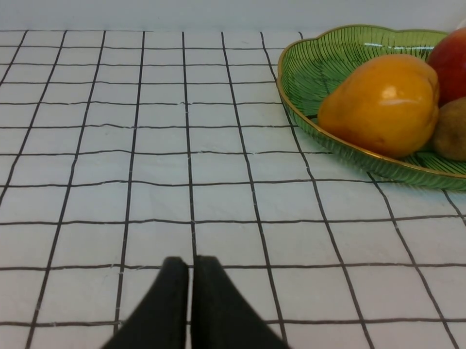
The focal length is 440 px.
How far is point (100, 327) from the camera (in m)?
0.246
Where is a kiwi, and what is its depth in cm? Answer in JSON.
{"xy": [463, 127], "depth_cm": 33.6}
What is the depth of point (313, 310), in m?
0.259
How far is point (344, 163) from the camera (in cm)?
36.3
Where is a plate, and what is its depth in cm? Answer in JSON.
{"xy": [306, 72], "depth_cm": 44.6}
